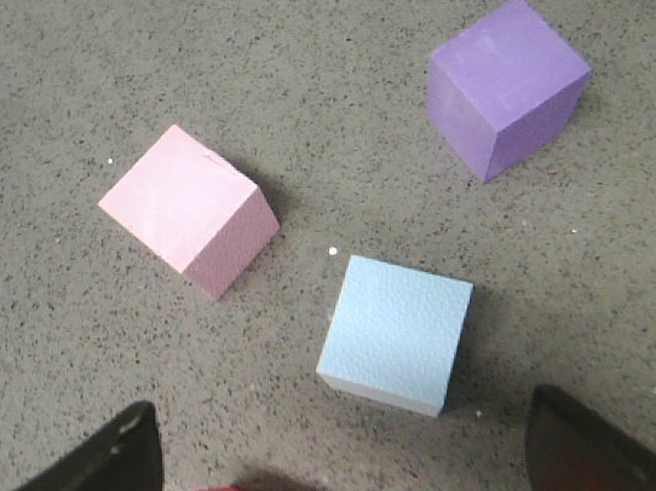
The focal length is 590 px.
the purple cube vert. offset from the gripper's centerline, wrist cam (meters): up by 0.06
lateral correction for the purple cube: right
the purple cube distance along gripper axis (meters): 0.23
